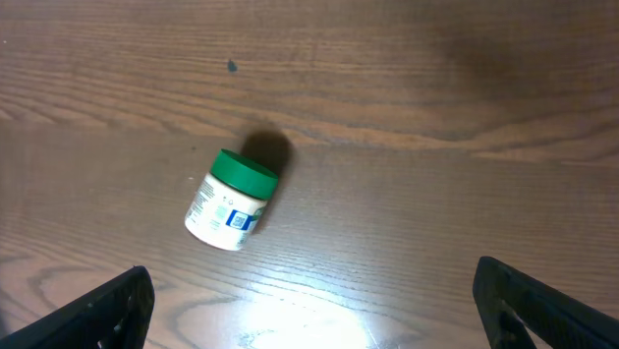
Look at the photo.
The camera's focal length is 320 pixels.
Query: Which is closer to the camera if you compare the spot at [11, 61] and the spot at [259, 72]?
Result: the spot at [259, 72]
Query: Could you estimate how far the spot at [242, 226] is from the camera? Roughly is fine.
Result: 30 centimetres
Query: Camera distance of the spot at [13, 33]? Roughly is fine.
Result: 44 centimetres
Query: Would you say the spot at [326, 67] sits under 70 centimetres away from the camera? (yes/no)
Result: yes
Query: Please estimate how far the spot at [587, 129] lies from the spot at [11, 61]. Roughly is fine.
Result: 70 centimetres
Query: Tell me whether the spot at [587, 129] is closer to the camera than the spot at [137, 14]. (yes/no)
Result: yes
Query: Can you measure the spot at [259, 72] to the spot at [326, 67]? Roughly is fine.
Result: 8 centimetres
Query: Give the 3D distance separating the spot at [137, 14] and the spot at [13, 33]. Roughly is fine.
Result: 20 centimetres
